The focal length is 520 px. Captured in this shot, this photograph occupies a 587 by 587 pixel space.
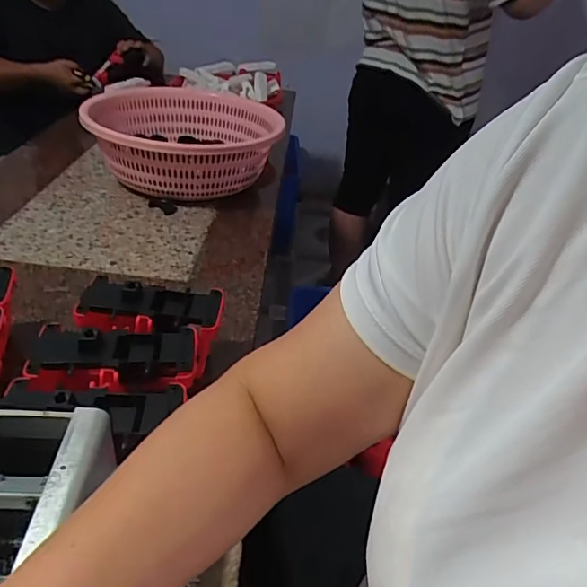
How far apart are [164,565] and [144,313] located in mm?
356

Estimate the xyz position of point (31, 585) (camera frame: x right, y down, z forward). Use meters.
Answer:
(-0.106, 0.118, 0.210)

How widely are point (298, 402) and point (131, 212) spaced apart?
0.761 meters

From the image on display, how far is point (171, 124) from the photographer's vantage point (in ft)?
3.980

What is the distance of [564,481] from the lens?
186 mm

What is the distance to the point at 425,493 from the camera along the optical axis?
220 millimetres

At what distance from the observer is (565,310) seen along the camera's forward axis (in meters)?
0.201

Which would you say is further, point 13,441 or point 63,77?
point 63,77

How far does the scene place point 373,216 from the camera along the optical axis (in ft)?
6.283

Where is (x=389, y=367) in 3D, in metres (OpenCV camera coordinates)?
(0.049, 0.038, 0.267)

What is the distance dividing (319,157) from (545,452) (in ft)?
8.706

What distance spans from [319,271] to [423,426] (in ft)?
6.264

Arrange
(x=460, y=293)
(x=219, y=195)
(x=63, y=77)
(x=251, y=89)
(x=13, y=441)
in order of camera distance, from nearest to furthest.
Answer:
1. (x=460, y=293)
2. (x=13, y=441)
3. (x=219, y=195)
4. (x=251, y=89)
5. (x=63, y=77)

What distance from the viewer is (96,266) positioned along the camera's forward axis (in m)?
0.792

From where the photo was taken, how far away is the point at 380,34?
4.480 feet

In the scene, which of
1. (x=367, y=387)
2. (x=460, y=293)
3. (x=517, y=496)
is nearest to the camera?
(x=517, y=496)

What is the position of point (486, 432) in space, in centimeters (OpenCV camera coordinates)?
(7.7, 5.6, 20.9)

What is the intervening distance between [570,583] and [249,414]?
18.0cm

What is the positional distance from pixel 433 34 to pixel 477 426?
1.282m

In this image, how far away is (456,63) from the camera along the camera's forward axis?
4.332 feet

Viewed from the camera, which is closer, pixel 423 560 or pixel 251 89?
pixel 423 560

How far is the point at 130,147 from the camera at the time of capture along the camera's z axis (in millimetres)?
889

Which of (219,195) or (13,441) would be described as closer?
(13,441)
